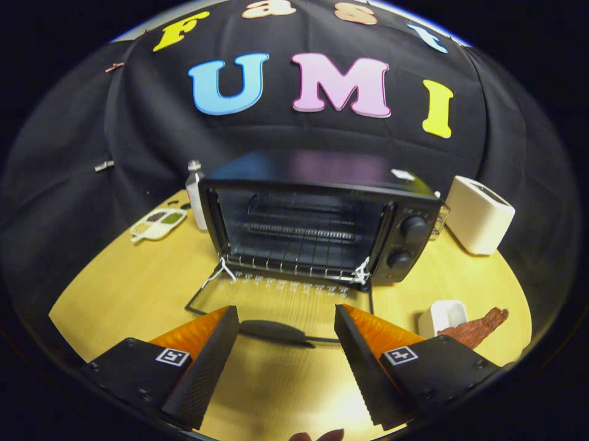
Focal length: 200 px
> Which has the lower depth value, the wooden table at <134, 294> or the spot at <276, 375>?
the spot at <276, 375>
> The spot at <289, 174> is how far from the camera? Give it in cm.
23.6 cm
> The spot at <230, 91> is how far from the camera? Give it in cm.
58.2 cm
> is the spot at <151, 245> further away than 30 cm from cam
yes
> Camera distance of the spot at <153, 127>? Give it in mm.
598 mm
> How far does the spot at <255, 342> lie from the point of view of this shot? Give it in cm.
20.9 cm
